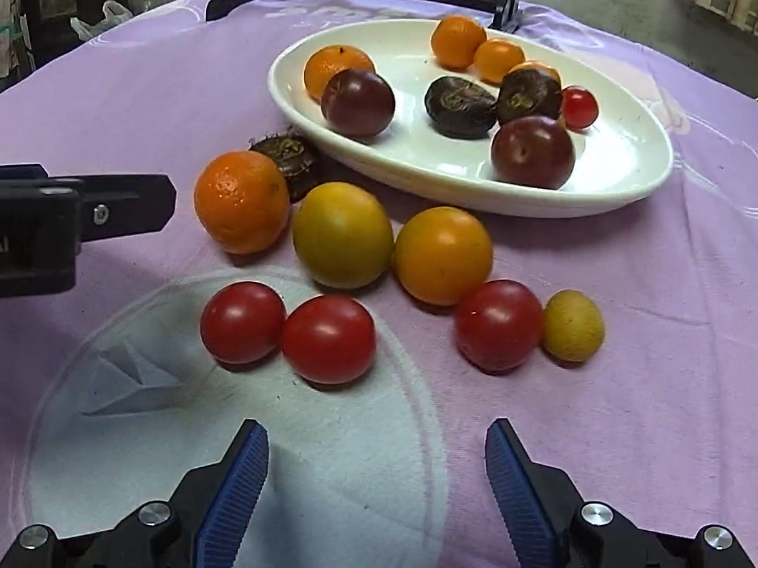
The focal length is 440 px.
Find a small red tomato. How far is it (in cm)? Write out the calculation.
Pixel: (243, 317)
Edges: (243, 282), (243, 364)
Size in pixels = 364 - 282 = 82 px
Real size ≈ 2.8 cm
Distance from the camera = focal length × real size / size in pixels = 440 × 2.8 / 82 = 15.0 cm
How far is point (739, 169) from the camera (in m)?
0.257
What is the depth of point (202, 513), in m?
0.077
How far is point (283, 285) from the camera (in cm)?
17.5
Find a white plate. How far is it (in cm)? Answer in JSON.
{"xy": [625, 159], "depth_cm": 23.7}
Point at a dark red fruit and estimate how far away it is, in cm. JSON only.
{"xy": [533, 152], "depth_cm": 18.1}
